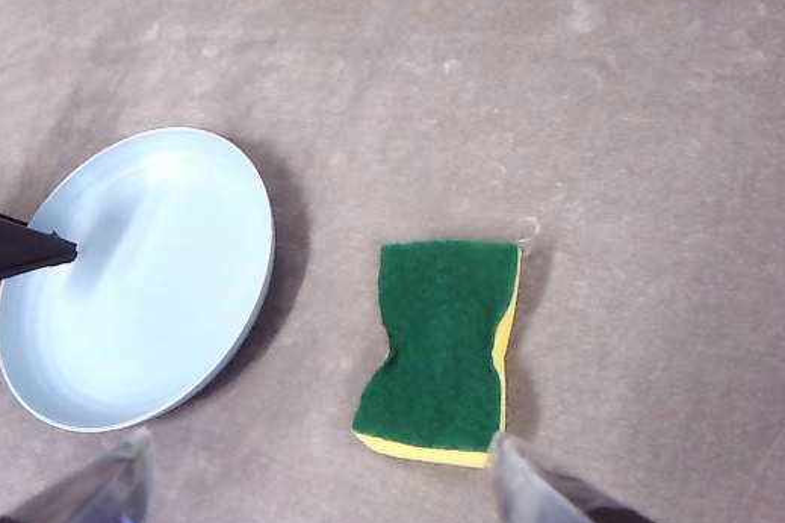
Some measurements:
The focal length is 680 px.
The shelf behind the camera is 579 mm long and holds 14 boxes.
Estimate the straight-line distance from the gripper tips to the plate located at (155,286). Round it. 31 centimeters
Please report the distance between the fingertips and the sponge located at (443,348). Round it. 18 centimeters
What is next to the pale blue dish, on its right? A sponge
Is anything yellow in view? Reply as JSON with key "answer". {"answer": "yes"}
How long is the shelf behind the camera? The shelf is 579 mm long.
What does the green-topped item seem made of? It seems to be made of soft foam with a scouring layer on top.
